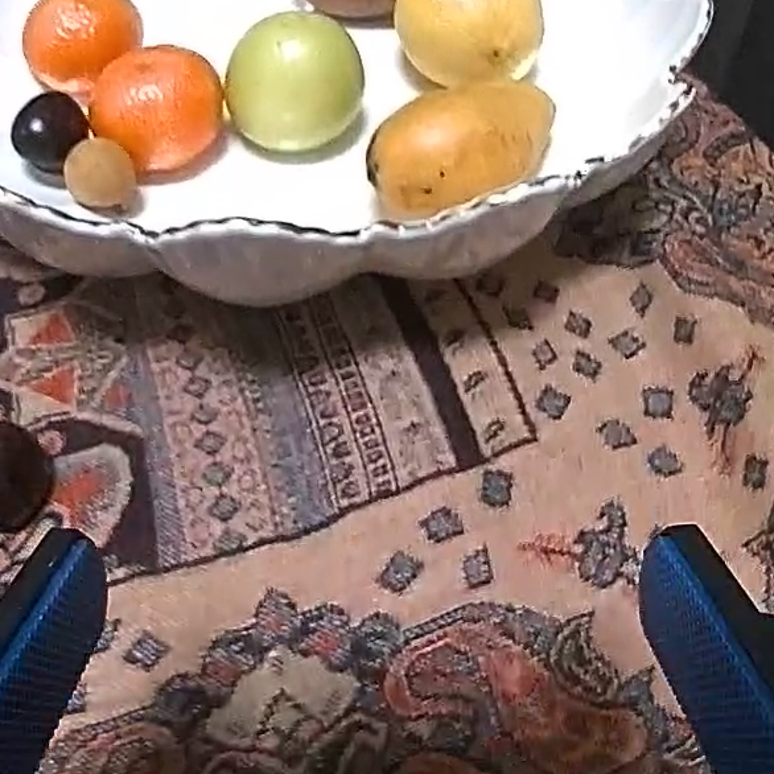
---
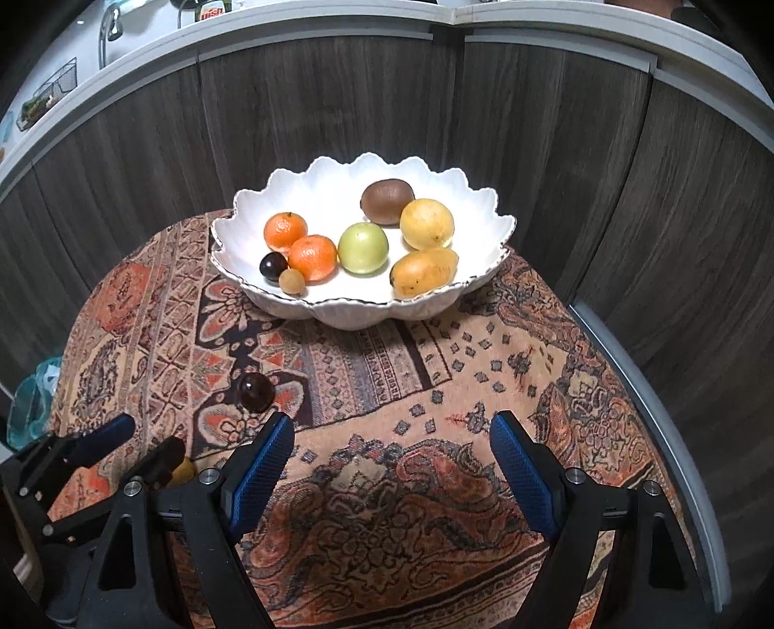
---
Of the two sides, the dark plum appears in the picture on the left.
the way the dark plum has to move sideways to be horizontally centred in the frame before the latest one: right.
